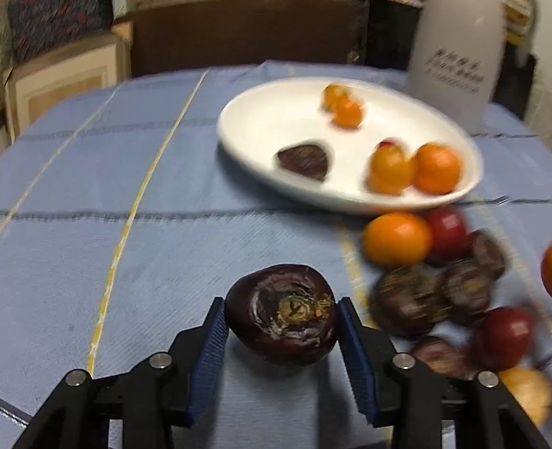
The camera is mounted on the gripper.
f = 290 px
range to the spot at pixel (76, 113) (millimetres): 379
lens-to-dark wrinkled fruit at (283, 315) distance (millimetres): 105
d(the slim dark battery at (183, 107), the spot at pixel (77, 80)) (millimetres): can't see any slim dark battery
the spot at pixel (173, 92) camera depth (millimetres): 410
